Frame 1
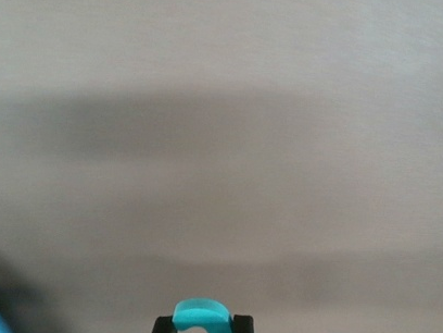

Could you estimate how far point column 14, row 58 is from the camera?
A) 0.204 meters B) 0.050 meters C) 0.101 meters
A)

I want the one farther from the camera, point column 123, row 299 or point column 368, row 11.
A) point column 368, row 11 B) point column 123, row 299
B)

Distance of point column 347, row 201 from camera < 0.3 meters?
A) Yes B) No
A)

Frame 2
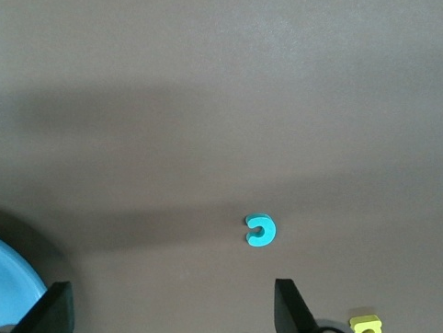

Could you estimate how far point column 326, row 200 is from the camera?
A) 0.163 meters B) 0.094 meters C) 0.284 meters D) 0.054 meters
C)

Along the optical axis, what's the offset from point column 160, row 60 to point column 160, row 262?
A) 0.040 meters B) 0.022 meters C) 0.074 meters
A)

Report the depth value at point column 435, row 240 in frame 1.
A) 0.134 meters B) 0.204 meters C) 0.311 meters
B)

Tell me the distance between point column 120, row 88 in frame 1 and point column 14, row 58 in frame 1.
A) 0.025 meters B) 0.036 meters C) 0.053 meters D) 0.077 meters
C)

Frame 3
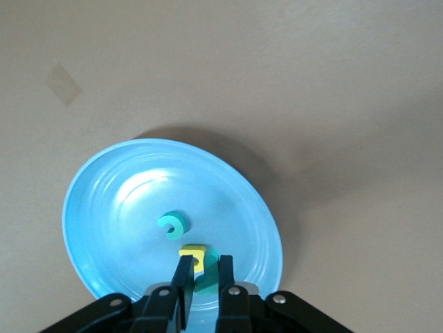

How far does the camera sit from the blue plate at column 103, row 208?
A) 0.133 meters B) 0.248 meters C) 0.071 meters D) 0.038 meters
B)

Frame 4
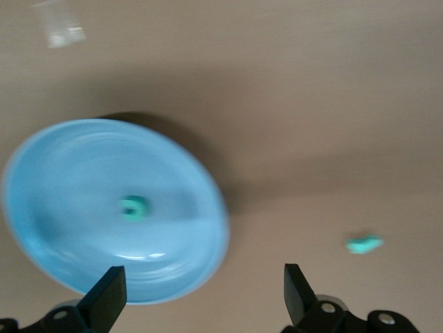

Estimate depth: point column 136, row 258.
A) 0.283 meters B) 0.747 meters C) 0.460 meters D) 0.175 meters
A)

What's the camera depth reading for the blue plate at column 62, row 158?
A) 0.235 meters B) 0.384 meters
A)

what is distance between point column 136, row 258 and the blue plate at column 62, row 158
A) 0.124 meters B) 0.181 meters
A)

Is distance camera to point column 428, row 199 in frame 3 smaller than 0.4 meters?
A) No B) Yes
B)

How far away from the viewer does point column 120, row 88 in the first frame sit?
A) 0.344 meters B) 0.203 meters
B)

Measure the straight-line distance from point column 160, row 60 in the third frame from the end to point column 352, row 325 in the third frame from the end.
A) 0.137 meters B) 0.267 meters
B)

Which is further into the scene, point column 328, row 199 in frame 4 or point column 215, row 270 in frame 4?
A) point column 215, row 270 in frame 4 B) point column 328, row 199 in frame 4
A)

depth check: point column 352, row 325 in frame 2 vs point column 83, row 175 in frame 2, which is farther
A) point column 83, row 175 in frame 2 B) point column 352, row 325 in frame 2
B)

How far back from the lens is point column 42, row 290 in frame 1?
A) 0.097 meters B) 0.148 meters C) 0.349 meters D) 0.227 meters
D)

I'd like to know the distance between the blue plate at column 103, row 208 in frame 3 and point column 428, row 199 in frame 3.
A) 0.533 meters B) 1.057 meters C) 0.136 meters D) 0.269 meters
D)

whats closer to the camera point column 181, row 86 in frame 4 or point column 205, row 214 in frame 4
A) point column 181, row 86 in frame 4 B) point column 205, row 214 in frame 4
A)

